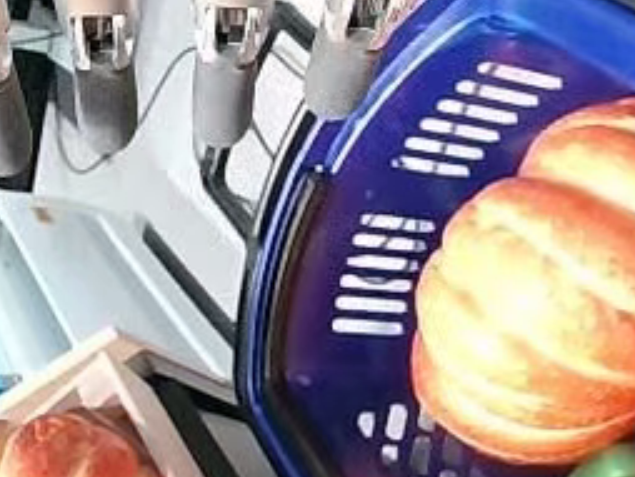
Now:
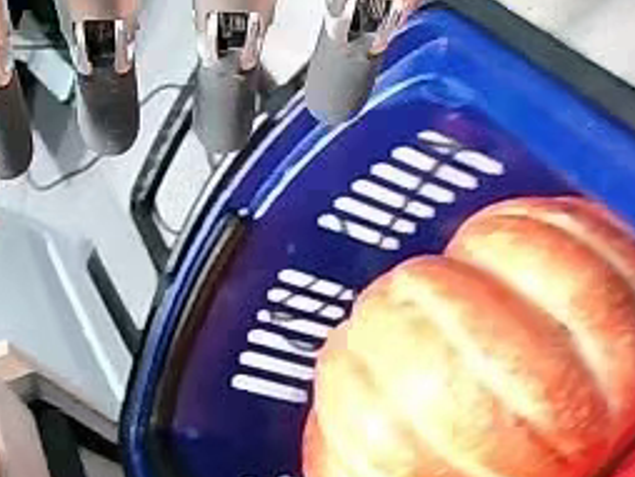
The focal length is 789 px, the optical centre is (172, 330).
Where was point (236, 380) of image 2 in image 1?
[336, 324]
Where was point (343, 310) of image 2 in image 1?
[427, 243]
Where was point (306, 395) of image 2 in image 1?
[403, 327]
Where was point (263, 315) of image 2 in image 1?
[353, 260]
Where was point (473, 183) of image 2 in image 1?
[534, 101]
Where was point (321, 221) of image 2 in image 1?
[394, 163]
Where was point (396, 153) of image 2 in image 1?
[459, 88]
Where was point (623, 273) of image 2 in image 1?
out of view
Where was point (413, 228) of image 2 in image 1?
[481, 154]
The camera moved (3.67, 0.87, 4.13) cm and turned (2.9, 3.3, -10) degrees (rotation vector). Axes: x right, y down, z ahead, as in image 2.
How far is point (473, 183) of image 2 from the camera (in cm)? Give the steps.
Match in image 1: (534, 101)
Lens distortion: small
Corrected for the turn = (534, 101) rotated by (-2.9, -3.3, 10) degrees = (506, 208)
Parallax in x = 506 - 473 = 33 px
Pixels from centre = 506 - 172 = 334 px
Depth = (focal length · move right - pixels from centre · move ahead) / parallax = (789 · 3.67 - 334 · 4.13) / 33 = (2895.63 - 1379.42) / 33 = 1516.21 / 33 = 45.9 cm
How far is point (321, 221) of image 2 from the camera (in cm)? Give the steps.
Match in image 1: (394, 163)
Lens distortion: small
Corrected for the turn = (394, 163) rotated by (-2.9, -3.3, 10) degrees = (366, 242)
Parallax in x = 366 - 321 = 45 px
Pixels from centre = 366 - 172 = 194 px
Depth = (focal length · move right - pixels from centre · move ahead) / parallax = (789 · 3.67 - 194 · 4.13) / 45 = (2895.63 - 801.22) / 45 = 2094.41 / 45 = 46.5 cm
